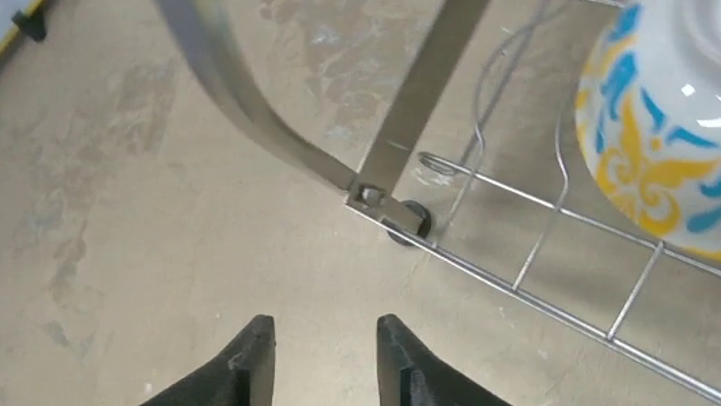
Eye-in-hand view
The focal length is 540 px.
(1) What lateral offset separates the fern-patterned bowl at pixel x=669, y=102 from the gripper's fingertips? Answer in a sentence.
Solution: In the left-right direction, the fern-patterned bowl at pixel x=669, y=102 is displaced from the claw by 0.095 meters to the right.
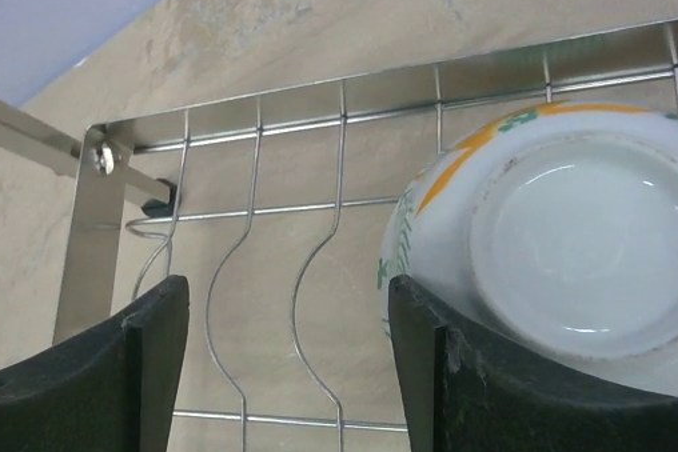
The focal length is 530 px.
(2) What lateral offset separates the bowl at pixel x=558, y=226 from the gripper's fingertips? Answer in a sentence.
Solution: In the left-right direction, the bowl at pixel x=558, y=226 is displaced from the claw by 0.063 meters to the right.
